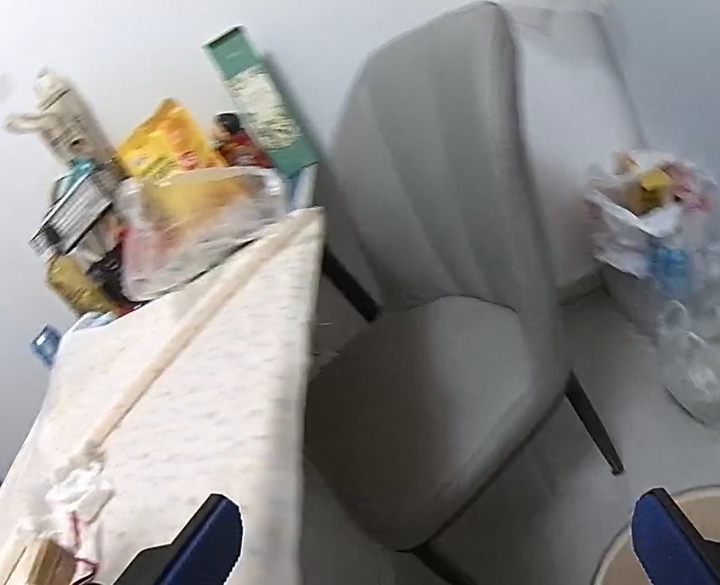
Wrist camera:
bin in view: Yep
